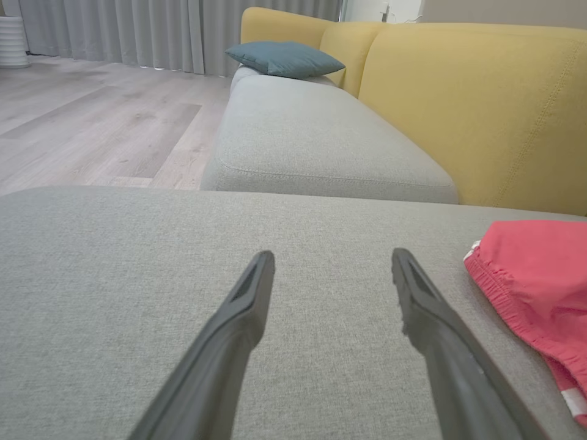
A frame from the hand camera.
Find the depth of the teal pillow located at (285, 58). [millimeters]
Approximately 1528 millimeters.
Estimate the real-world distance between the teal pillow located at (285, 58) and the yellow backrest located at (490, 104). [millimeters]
Approximately 1162 millimeters.
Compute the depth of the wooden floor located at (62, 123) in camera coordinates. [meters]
Approximately 1.609 meters.
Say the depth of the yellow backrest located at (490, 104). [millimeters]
Approximately 617 millimeters.
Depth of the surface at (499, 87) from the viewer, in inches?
Approximately 23.4 inches.
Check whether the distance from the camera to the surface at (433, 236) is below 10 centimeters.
No.
